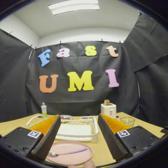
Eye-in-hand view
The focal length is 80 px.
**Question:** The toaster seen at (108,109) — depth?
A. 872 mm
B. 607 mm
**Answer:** B. 607 mm

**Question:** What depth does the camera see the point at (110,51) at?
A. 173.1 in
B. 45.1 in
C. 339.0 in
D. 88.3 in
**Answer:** B. 45.1 in

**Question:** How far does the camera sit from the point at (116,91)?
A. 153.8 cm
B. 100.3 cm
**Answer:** B. 100.3 cm

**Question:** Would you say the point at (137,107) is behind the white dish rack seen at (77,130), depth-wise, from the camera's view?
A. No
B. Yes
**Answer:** B. Yes

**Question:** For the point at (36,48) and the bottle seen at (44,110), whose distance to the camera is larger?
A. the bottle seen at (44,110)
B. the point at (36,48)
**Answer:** B. the point at (36,48)

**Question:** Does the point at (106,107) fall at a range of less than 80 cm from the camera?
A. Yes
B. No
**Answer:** A. Yes

